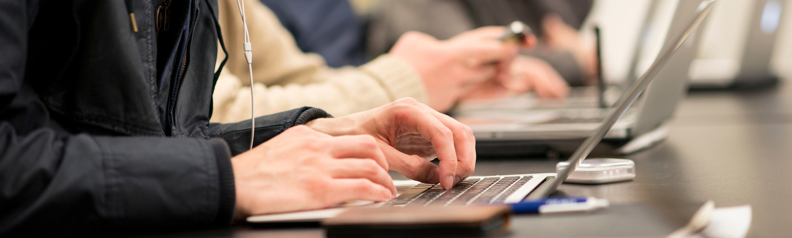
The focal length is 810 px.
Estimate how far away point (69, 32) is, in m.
0.906
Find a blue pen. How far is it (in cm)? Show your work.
Location: (558, 204)
Endpoints: (511, 207), (607, 202)
Size in pixels = √((607 - 511)² + (207 - 202)²) = 96 px
Real size ≈ 9.7 cm
Depth = focal length × real size / size in pixels = 810 × 9.7 / 96 = 81.8 cm
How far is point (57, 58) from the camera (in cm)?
91.0
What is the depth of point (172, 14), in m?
1.036
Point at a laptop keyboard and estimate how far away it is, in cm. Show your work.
Location: (462, 192)
Endpoints: (385, 204), (532, 176)
Size in pixels = √((532 - 385)² + (204 - 176)²) = 150 px
Real size ≈ 17.6 cm
Depth = focal length × real size / size in pixels = 810 × 17.6 / 150 = 95.0 cm
